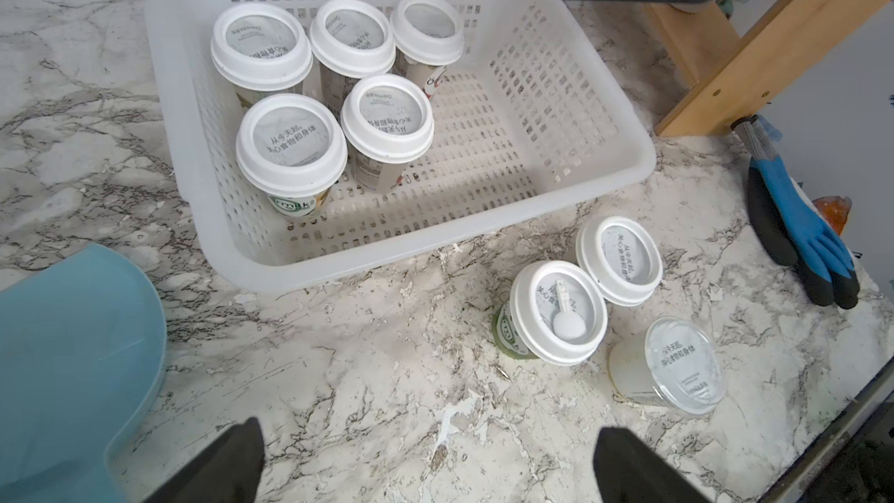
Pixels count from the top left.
Fingertips to the yogurt cup at pixel (290, 151), what's the distance? Roughly is fine. Tell me briefly.
That's about 8 in.

How far apart are the fingertips and the white basket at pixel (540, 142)? Roughly is fine. Tell me briefly.
13 in in a straight line.

How far forward is the blue scoop, measured from the fingertips along where the gripper points? Roughly is fine. Tell me briefly.
The blue scoop is 4 in ahead.

sideways move needed to align with the blue scoop? Roughly is fine. Tell me briefly.
Approximately 9 in left.

